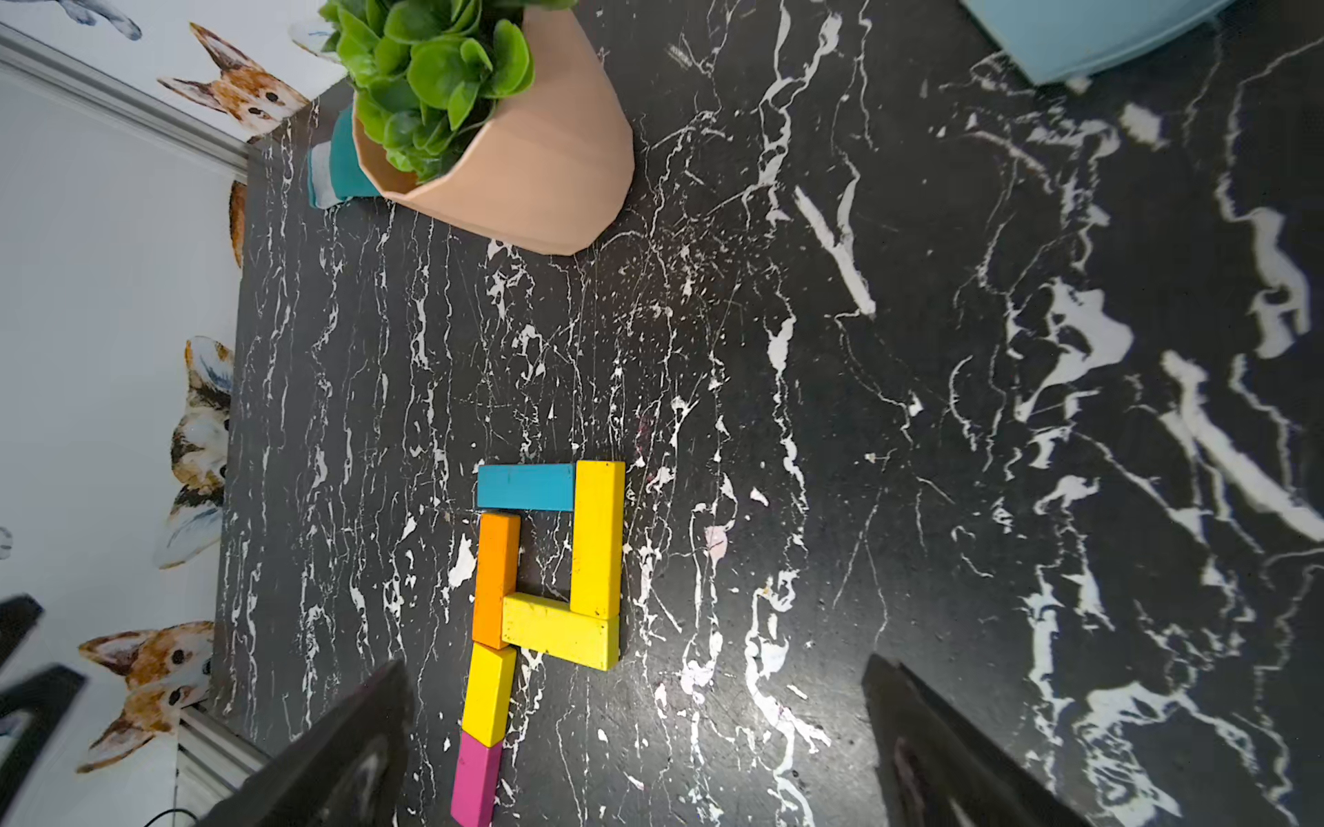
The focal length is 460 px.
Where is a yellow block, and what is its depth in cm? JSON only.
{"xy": [540, 624], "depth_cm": 31.1}
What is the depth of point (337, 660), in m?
0.457
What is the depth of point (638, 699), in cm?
28.7
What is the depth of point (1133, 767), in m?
0.179
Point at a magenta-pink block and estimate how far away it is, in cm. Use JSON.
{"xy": [480, 759], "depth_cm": 33.2}
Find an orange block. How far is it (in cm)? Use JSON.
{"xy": [498, 526], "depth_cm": 33.6}
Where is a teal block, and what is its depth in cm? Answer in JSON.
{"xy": [512, 486], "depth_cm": 33.2}
